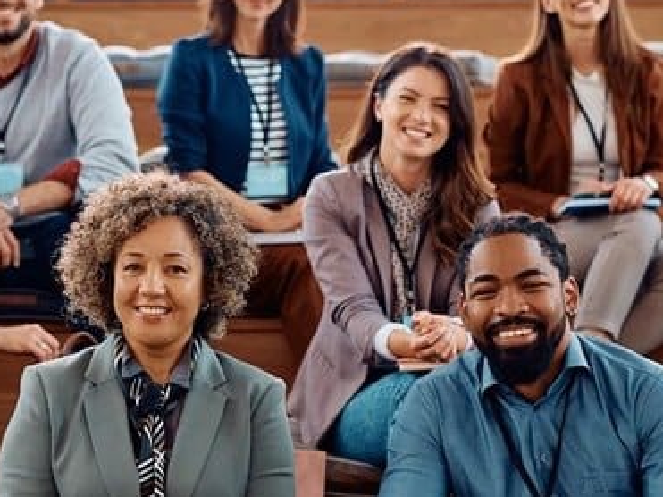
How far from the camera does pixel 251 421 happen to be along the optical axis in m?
2.28

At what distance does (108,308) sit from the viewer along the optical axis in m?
2.34

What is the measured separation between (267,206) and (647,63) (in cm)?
67

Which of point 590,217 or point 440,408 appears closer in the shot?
point 440,408

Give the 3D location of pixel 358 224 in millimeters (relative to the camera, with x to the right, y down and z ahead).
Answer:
(39, -35, 2775)

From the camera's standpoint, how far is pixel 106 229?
2286 mm

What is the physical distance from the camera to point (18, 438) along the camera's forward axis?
2.24 m

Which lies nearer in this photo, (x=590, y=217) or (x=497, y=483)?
(x=497, y=483)

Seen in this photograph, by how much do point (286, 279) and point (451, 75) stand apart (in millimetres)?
415

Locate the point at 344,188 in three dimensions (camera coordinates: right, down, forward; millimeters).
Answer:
(18, -88, 2794)

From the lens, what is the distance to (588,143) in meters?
3.12

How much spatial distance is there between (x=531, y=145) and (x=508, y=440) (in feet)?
3.12

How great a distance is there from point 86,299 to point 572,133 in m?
1.08

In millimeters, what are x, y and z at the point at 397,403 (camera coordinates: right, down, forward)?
(89, 207, 2560)

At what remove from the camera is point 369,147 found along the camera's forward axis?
2864mm

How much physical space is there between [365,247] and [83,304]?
0.56 m

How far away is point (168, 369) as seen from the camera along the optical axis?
2300 millimetres

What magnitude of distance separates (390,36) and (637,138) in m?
1.20

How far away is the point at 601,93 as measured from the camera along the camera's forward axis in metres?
3.15

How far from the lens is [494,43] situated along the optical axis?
13.8 feet
